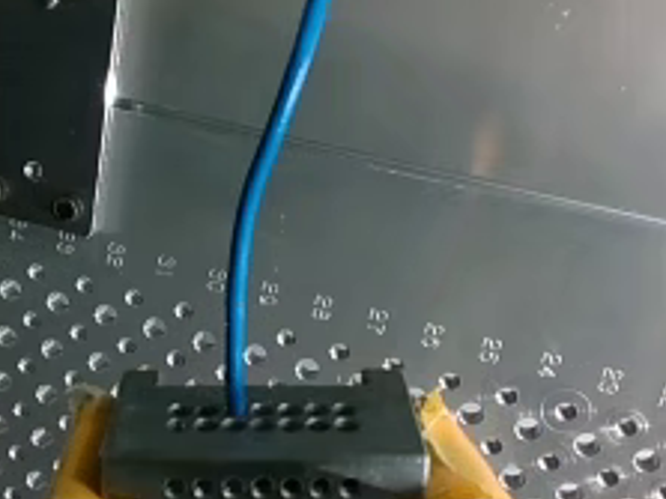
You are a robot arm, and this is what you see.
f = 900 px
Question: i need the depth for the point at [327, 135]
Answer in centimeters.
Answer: ~30.8 centimeters

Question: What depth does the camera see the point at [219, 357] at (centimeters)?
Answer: ~33.4 centimeters

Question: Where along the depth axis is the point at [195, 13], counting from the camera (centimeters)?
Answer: ~30.4 centimeters

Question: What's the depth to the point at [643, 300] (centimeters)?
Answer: ~30.5 centimeters

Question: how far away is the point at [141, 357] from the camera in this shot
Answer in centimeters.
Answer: ~33.8 centimeters

